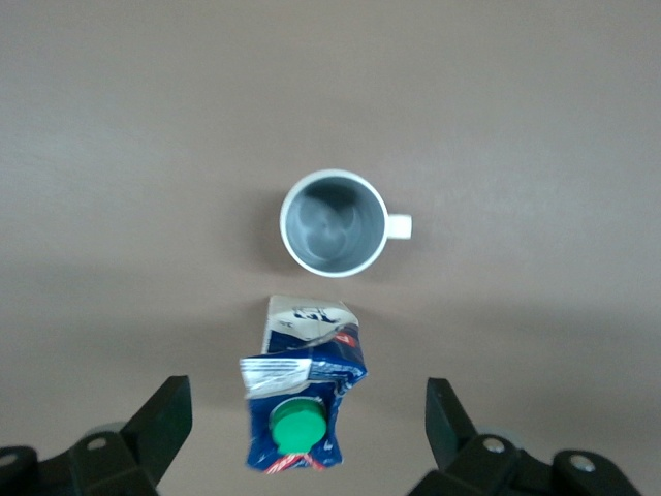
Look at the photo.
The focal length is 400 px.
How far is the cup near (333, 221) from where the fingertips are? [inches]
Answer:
Around 9.8 inches to the cup near (333, 221).
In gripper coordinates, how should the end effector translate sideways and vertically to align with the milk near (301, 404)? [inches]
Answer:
It's 0.3 inches to the left and 0.9 inches down in the gripper's frame.
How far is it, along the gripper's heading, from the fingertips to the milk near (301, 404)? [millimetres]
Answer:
48 millimetres along the approach axis.
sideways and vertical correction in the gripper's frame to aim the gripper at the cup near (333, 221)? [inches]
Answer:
The sideways and vertical offset from the gripper's axis to the cup near (333, 221) is 0.4 inches to the right and 2.8 inches up.
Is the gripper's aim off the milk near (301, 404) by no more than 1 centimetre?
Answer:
No
